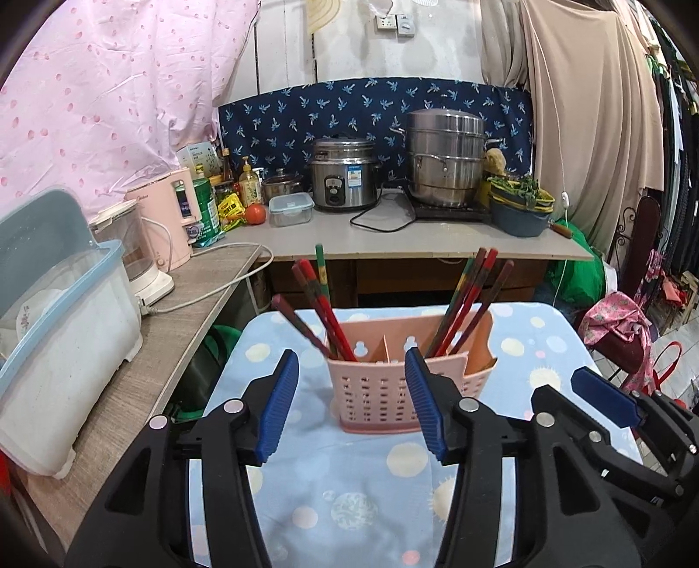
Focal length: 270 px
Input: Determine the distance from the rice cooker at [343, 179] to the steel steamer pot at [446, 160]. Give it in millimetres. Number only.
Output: 346
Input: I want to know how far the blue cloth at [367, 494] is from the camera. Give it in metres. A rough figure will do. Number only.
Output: 0.24
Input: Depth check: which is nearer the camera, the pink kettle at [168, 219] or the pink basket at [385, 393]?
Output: pink basket
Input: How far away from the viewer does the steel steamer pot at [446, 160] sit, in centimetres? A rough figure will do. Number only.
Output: 73
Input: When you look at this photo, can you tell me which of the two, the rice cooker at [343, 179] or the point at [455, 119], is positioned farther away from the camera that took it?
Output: rice cooker at [343, 179]
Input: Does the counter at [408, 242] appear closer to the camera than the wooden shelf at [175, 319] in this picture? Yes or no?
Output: No.
